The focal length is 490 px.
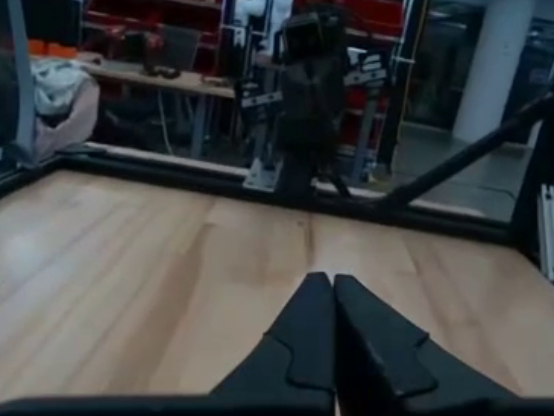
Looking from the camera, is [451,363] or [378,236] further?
[378,236]

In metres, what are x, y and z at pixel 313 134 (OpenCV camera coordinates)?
(0.054, -0.107, 0.719)

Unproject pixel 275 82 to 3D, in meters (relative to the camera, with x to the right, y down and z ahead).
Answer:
(-0.001, -0.151, 0.599)

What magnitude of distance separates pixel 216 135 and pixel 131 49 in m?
0.780

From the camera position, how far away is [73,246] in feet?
1.712

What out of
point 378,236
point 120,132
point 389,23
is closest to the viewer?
point 378,236

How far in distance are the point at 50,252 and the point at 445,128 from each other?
194.22 inches

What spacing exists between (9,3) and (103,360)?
182.4cm

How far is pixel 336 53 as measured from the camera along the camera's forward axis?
22.66 inches

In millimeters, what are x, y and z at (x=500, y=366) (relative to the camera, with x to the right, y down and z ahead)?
(200, 142, 427)

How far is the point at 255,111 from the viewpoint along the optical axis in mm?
595

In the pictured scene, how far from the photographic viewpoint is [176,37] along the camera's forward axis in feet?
9.836

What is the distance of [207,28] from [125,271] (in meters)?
3.318

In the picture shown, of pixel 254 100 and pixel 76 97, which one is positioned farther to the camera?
pixel 76 97

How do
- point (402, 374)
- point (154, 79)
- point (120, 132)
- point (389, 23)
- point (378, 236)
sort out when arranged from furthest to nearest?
point (389, 23) > point (120, 132) > point (154, 79) > point (378, 236) > point (402, 374)

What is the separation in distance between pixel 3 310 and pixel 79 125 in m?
1.711

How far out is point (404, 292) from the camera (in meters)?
0.538

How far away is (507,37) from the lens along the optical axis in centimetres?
455.0

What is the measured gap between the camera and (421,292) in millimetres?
544

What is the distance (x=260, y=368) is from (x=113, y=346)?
34.3 cm

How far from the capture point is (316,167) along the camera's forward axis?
2.477ft

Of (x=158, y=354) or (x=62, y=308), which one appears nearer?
(x=158, y=354)

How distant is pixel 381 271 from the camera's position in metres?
0.587
